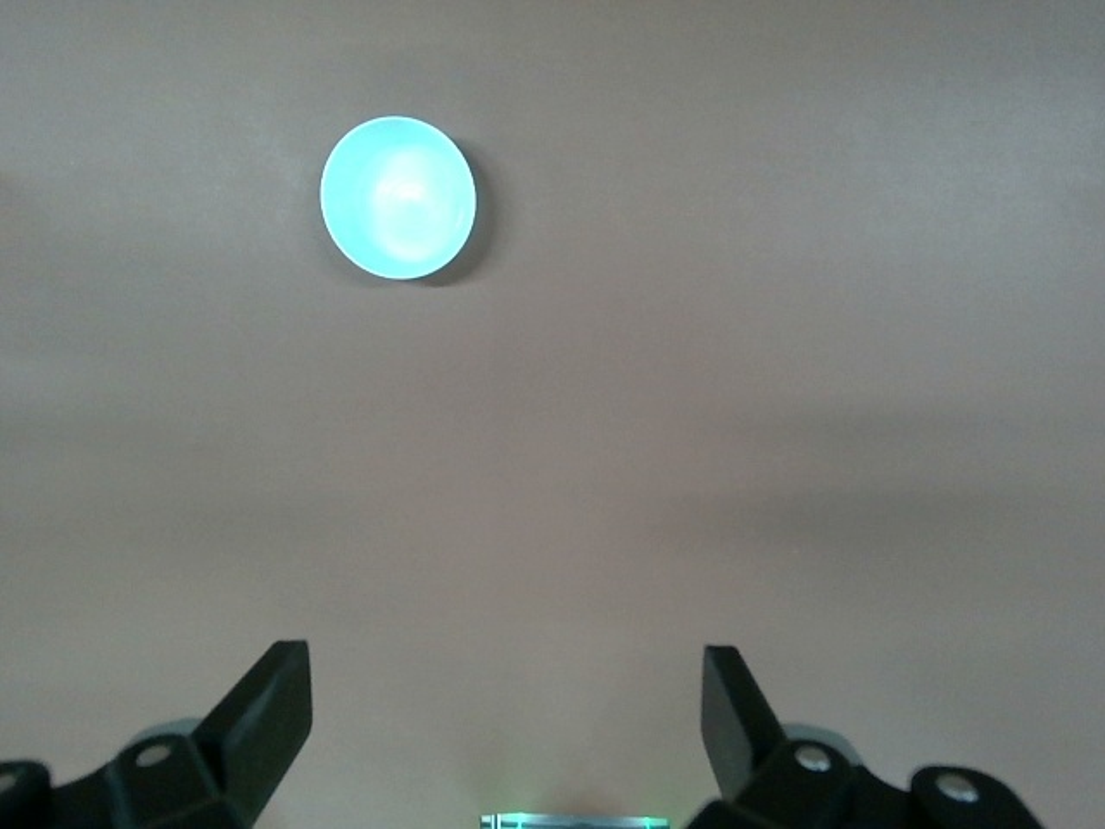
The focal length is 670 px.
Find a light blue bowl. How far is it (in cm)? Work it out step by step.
Pixel: (397, 194)
Endpoints: (341, 140), (454, 253)
Size in pixels = sqrt((454 - 341)^2 + (253 - 140)^2) = 160 px
True size: about 12.0 cm
Depth = focal length * true size / size in pixels = 670 * 12.0 / 160 = 50.2 cm
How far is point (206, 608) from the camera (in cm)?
64.4
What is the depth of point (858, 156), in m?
0.54
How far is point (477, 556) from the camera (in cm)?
62.4
